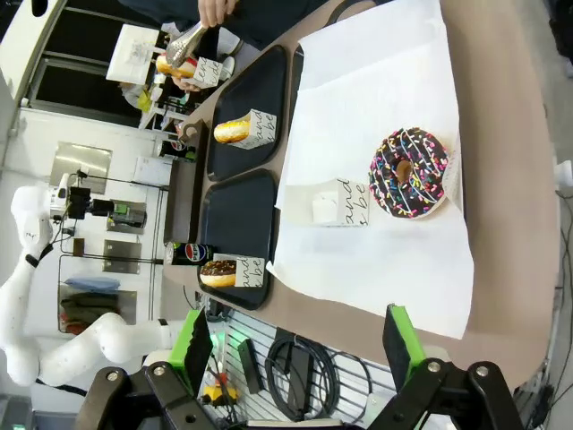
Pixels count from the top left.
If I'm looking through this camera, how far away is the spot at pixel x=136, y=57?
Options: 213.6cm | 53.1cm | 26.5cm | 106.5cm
213.6cm
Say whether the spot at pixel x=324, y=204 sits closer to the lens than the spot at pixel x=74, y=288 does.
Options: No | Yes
Yes
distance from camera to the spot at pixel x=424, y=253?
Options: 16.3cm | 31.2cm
31.2cm
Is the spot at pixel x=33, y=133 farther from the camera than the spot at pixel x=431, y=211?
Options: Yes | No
Yes
